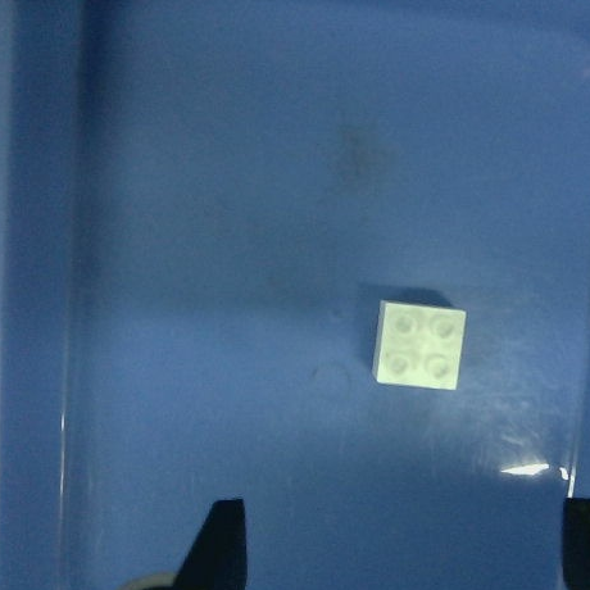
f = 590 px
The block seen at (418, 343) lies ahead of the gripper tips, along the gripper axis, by 76 millimetres.
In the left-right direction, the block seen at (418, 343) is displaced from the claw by 9 millimetres to the right.
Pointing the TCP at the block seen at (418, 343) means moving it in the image up.
